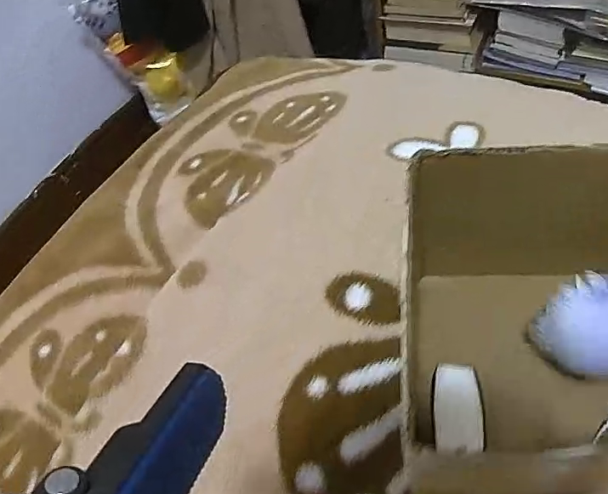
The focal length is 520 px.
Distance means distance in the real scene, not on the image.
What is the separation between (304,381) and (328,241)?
0.11m

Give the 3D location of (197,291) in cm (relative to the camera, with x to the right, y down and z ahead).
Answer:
(-7.6, 3.1, 36.4)

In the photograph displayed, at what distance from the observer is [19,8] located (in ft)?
3.03

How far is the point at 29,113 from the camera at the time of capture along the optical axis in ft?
3.44

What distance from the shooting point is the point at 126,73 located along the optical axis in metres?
1.14

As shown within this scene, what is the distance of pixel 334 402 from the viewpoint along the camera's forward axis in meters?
0.29

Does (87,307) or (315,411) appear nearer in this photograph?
(315,411)

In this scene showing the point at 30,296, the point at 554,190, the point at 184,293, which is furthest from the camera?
the point at 30,296

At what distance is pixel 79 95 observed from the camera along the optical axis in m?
1.14

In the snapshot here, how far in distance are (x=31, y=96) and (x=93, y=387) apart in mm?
946

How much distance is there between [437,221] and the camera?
27.9cm

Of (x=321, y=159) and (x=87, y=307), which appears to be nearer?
(x=87, y=307)

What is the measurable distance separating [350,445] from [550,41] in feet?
3.27

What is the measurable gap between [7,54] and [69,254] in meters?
0.78

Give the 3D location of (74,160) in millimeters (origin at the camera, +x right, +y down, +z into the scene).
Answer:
(-576, -198, 1195)

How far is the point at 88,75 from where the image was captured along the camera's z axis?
3.733 feet

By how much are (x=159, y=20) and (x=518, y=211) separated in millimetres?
967

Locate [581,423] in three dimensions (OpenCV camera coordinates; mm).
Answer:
(145, 99, 246)

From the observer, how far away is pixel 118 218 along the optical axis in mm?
455

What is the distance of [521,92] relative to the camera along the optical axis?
1.528ft

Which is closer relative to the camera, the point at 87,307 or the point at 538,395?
the point at 538,395

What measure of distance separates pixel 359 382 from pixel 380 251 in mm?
98

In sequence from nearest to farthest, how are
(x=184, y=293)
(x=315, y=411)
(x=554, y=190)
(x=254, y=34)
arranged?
(x=554, y=190), (x=315, y=411), (x=184, y=293), (x=254, y=34)
